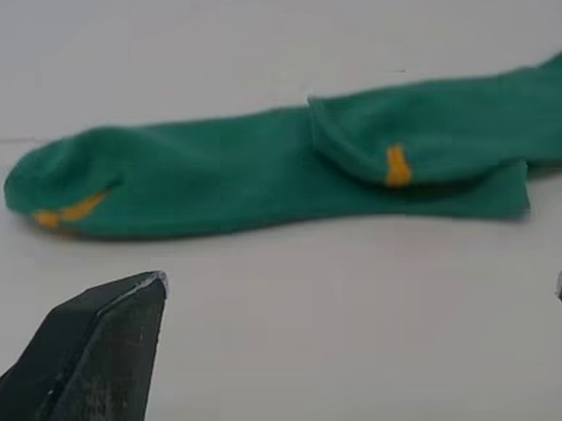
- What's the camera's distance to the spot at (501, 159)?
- Roughly 23.6 centimetres from the viewpoint.
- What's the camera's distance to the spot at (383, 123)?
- Roughly 25.4 centimetres from the viewpoint.
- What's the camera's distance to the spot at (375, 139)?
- Roughly 25.0 centimetres from the viewpoint.
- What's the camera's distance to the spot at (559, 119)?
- Roughly 26.8 centimetres from the viewpoint.
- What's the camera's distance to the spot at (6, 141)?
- Roughly 29.1 centimetres from the viewpoint.
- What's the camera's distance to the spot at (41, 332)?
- Roughly 7.2 centimetres from the viewpoint.
